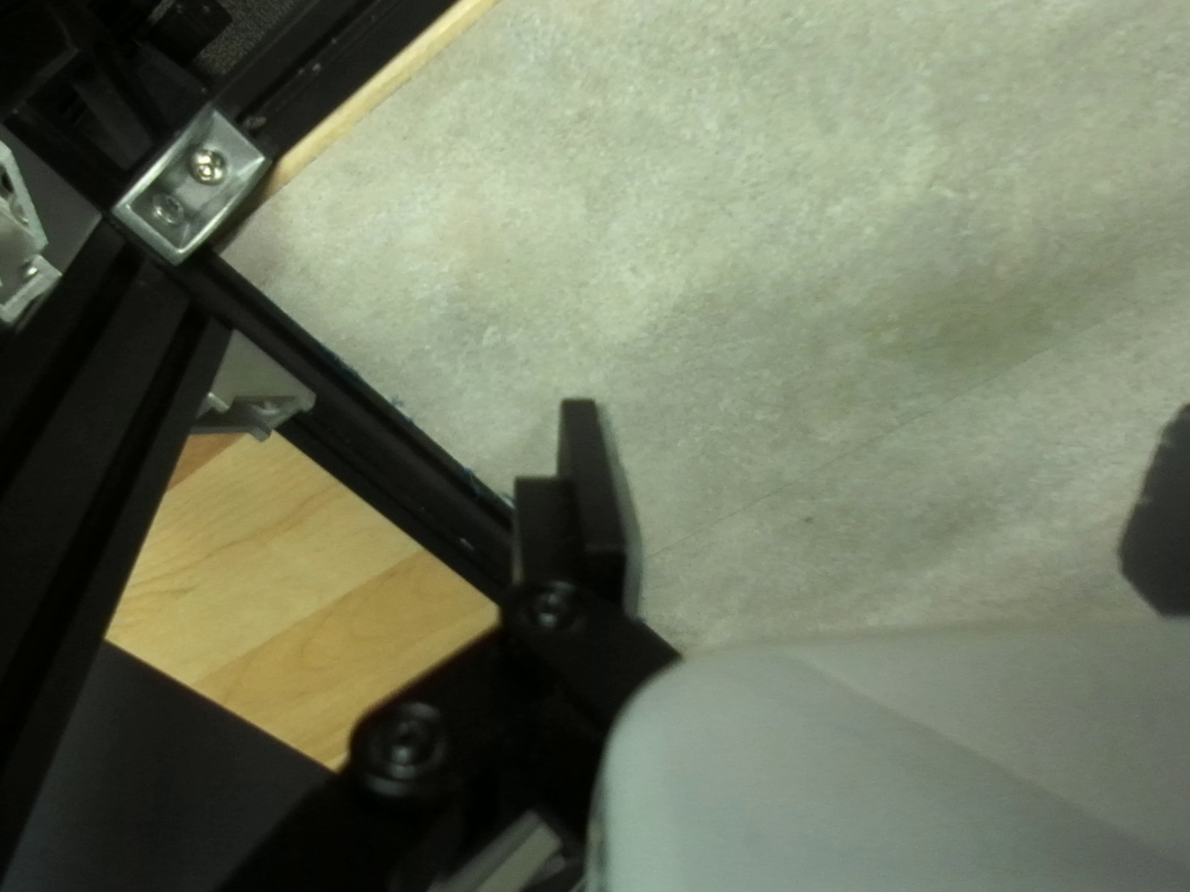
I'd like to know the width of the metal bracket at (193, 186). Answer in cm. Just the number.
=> 2.0
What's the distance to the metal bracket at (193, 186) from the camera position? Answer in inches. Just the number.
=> 9.1
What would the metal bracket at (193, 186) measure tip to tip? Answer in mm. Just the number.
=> 34
